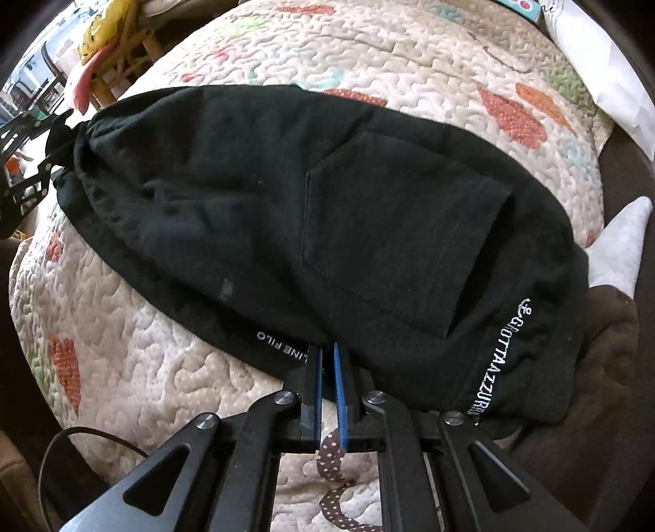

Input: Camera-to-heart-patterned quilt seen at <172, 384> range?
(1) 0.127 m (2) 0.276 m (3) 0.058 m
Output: 1
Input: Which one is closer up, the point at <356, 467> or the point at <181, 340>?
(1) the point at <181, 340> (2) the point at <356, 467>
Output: 2
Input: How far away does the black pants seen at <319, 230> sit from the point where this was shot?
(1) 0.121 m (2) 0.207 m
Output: 1
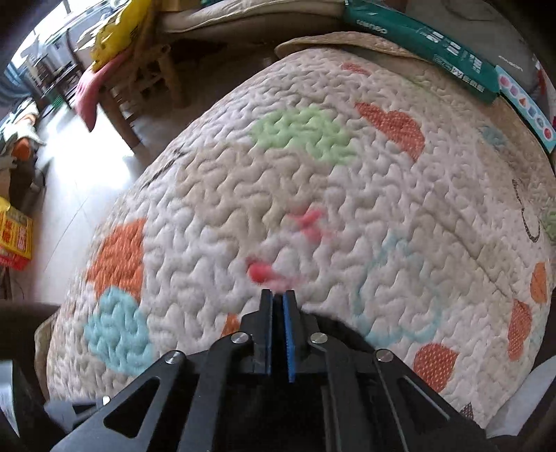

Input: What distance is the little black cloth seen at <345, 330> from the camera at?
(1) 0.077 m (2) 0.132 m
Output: 2
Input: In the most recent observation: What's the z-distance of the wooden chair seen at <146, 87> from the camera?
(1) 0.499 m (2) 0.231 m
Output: 1
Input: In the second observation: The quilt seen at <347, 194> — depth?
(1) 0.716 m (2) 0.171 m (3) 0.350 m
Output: 2
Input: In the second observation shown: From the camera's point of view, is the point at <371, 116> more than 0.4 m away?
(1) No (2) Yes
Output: 1
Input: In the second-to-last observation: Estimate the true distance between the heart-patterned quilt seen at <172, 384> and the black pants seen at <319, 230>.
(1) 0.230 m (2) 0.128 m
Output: 2
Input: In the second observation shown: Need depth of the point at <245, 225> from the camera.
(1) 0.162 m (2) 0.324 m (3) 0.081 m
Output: 1
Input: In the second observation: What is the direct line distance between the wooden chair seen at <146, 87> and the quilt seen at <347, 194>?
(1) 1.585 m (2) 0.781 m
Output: 2
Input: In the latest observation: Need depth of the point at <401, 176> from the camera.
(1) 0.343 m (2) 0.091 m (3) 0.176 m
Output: 3
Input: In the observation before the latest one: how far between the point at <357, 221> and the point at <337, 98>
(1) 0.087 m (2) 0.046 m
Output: 1
